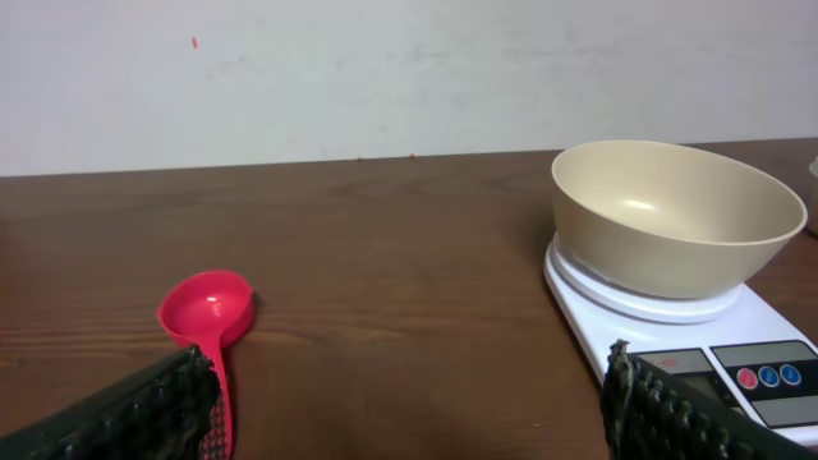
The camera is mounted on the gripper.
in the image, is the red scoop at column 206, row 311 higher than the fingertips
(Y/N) Y.
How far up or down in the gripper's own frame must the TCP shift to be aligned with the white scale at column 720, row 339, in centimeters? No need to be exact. Down 12 centimeters.
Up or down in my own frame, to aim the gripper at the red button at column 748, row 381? Down.
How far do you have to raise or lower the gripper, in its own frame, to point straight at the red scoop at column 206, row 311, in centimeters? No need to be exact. Down 13 centimeters.
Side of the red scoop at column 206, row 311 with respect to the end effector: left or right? Left.
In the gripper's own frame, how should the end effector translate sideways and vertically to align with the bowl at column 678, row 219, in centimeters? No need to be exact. Right 24 centimeters, down 8 centimeters.
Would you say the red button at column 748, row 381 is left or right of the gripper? Right.
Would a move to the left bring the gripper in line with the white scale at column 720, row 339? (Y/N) N.
